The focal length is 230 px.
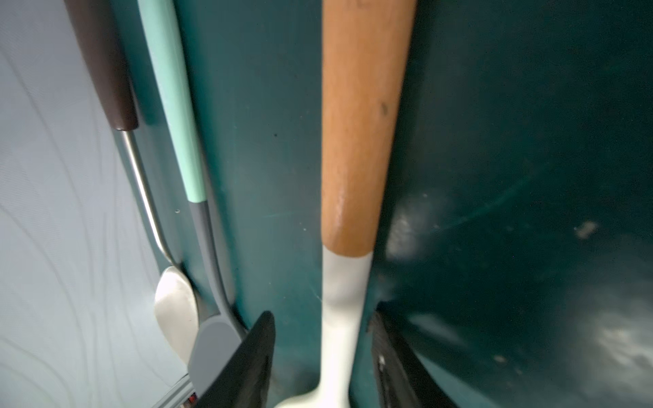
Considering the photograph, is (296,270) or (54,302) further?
(54,302)

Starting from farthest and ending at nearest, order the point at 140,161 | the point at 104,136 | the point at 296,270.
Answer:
the point at 104,136 > the point at 140,161 > the point at 296,270

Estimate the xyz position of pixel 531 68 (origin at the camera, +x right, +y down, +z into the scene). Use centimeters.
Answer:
(4.0, -2.3, 4.4)

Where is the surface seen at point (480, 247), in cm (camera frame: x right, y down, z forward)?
(4.2, 1.2, 6.0)

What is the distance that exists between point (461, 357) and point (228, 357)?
21.9cm

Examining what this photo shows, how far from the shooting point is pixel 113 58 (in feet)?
0.50

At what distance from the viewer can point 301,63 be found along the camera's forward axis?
0.244 ft

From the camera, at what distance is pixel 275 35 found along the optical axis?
3.00 inches

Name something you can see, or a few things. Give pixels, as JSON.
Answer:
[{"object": "cream spatula", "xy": [361, 124]}]

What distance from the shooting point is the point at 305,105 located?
0.08 metres

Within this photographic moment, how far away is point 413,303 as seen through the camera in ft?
0.26

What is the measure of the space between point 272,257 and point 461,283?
0.305 feet

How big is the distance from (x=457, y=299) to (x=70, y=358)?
0.52 m

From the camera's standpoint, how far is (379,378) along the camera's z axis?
8.8 centimetres

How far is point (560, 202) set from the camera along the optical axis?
0.05 metres

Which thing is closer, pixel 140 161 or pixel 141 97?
pixel 141 97

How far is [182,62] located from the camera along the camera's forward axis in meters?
0.11

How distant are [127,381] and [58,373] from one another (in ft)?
0.40
